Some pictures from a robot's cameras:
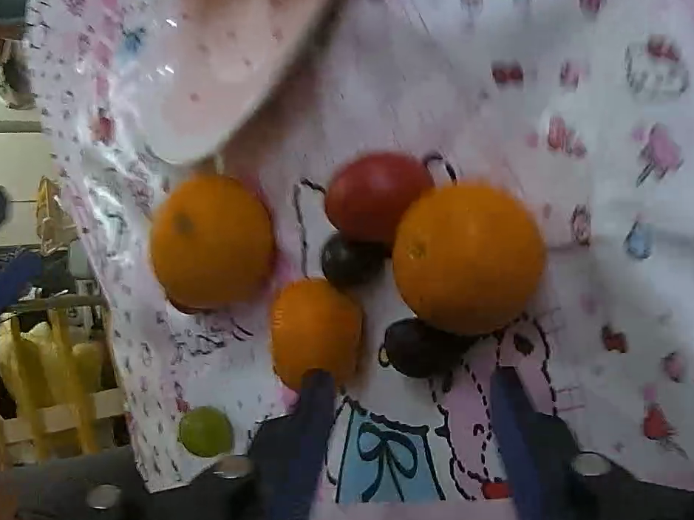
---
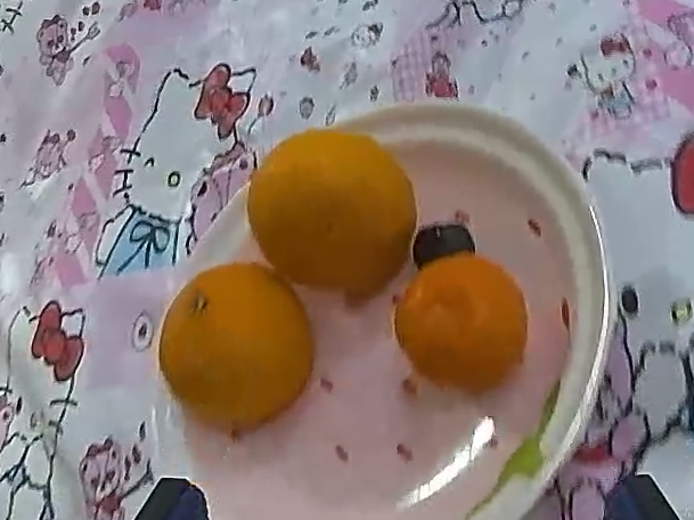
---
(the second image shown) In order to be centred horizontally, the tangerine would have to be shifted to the right.
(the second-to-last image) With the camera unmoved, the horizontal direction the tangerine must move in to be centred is left.
